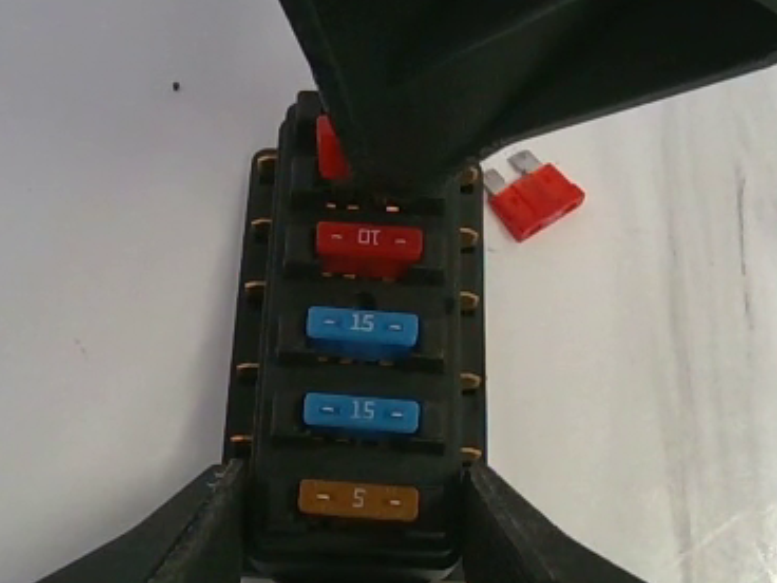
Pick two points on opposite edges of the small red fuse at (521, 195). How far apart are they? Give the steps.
Actual size ≈ 1.7 cm
Edges: (497, 211), (560, 172)
Apparent size = √((560 - 497)² + (211 - 172)²) = 74 px
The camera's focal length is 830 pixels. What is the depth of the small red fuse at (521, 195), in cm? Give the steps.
Distance from the camera = focal length × actual size / apparent size = 830 × 1.7 / 74 = 19.1 cm
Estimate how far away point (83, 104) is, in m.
0.201
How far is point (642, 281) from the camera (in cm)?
19.0
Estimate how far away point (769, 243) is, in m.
0.194
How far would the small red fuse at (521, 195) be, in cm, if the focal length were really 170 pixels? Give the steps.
Distance from the camera = focal length × actual size / apparent size = 170 × 1.7 / 74 = 3.9 cm
